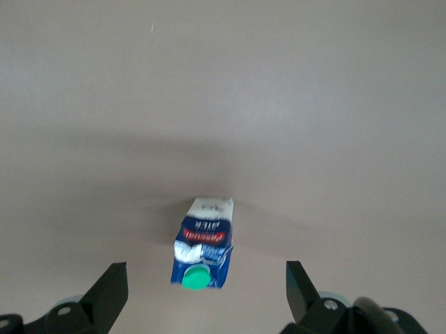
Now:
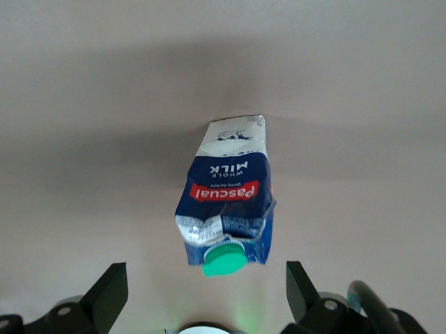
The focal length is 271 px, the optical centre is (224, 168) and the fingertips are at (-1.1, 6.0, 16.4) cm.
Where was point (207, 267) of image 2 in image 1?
[186, 279]
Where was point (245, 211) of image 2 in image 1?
[215, 245]
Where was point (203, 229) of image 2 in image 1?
[189, 252]
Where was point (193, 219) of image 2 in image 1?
[185, 244]
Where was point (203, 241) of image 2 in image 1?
[187, 260]
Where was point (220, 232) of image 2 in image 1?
[199, 255]
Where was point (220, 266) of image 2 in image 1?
[193, 281]
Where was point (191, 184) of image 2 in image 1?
[183, 228]
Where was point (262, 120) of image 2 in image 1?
[232, 201]
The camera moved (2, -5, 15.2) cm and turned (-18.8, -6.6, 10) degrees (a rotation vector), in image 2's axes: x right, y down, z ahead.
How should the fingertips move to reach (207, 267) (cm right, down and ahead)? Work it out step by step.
Same point in image 1: (186, 279)
Lens distortion: small
Corrected for the turn = (186, 279) rotated by (18.8, 6.6, -10) degrees = (230, 186)
Disparity in y = 186 − 267 = -81 px
Pixels from centre = 186 − 168 = 18 px
Depth = (focal length × move down − pixels from centre × move ahead) / disparity = (271 × (-5) − 18 × 15.2) / (-81) = (-1355 − 273.6) / (-81) = -1628.6 / (-81) = 20.1 cm
Right of the camera = (x − centre x) × depth / focal length = (207 − 224) × 20.1 / 271 = -1.3 cm
Down from the camera = (y − centre y) × depth / focal length = (267 − 168) × 20.1 / 271 = 7.3 cm
From the fingertips = (right, down, depth) − fingertips = (-1.3, 7.3, 20.1) − (-1.1, 6.0, 16.4) = (-0.2, 1.3, 3.7) cm
Between the fingers? no
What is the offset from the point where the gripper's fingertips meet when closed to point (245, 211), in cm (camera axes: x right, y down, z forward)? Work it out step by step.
Same point in image 1: (215, 245)
Lens distortion: small
Corrected for the turn = (215, 245) rotated by (18.8, 6.6, -10) degrees = (252, 152)
Disparity in y = 152 − 211 = -59 px
Pixels from centre = 152 − 168 = -16 px
Depth = (focal length × move down − pixels from centre × move ahead) / disparity = (271 × (-5) − (-16) × 15.2) / (-59) = (-1355 − (-243.2)) / (-59) = -1111.8 / (-59) = 18.8 cm
Right of the camera = (x − centre x) × depth / focal length = (245 − 224) × 18.8 / 271 = 1.5 cm
Down from the camera = (y − centre y) × depth / focal length = (211 − 168) × 18.8 / 271 = 3.0 cm
From the fingertips = (right, down, depth) − fingertips = (1.5, 3.0, 18.8) − (-1.1, 6.0, 16.4) = (2.6, -3.0, 2.4) cm
Between the fingers? no
